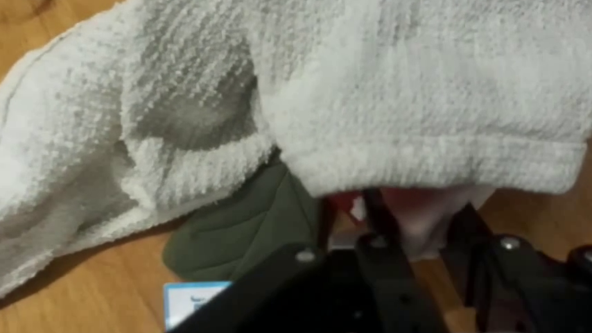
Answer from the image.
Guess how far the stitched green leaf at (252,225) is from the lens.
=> 20 centimetres
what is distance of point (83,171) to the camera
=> 20 centimetres
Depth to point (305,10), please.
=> 14 centimetres
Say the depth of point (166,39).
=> 17 centimetres
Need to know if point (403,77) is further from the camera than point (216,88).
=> No
